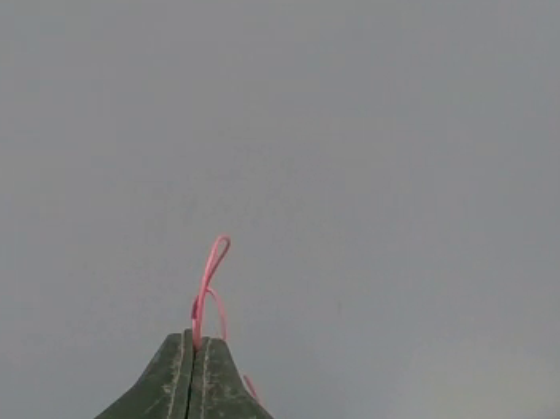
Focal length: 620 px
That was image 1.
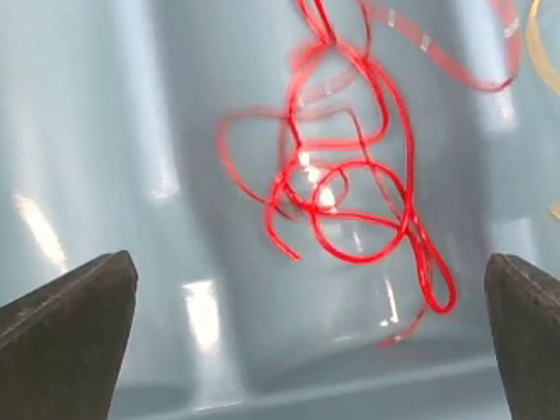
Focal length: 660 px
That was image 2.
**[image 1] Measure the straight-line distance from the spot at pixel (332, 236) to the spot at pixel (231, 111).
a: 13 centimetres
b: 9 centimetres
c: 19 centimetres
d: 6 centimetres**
c

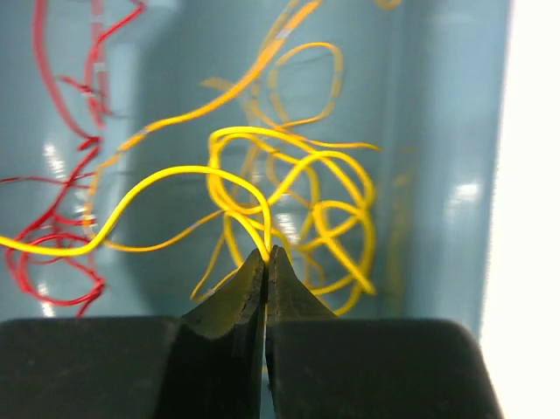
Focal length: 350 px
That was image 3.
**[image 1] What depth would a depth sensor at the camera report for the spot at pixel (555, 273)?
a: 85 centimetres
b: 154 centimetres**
a

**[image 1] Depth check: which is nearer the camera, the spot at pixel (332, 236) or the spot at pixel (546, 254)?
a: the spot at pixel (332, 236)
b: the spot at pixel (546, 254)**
a

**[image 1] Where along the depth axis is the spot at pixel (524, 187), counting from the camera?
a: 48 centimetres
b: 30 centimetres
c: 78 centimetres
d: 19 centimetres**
c

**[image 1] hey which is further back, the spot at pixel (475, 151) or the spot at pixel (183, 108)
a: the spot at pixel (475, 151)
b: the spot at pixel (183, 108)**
a

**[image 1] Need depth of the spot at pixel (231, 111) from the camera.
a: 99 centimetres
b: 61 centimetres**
b

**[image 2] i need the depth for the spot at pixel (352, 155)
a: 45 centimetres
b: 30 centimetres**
b

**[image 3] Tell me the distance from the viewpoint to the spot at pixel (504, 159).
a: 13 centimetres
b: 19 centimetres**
b

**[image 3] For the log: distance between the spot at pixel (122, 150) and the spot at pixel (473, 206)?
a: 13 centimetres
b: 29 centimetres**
a

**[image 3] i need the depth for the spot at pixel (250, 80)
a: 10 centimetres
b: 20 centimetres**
b

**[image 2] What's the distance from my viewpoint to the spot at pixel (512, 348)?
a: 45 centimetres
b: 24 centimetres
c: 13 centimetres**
c

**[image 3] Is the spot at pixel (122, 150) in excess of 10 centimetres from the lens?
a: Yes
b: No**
a

